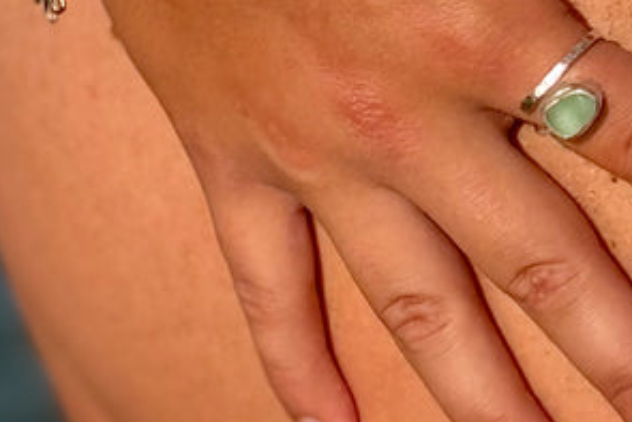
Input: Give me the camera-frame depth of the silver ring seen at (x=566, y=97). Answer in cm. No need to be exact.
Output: roughly 57 cm
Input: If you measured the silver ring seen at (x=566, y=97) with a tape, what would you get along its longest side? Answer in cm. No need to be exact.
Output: roughly 2 cm
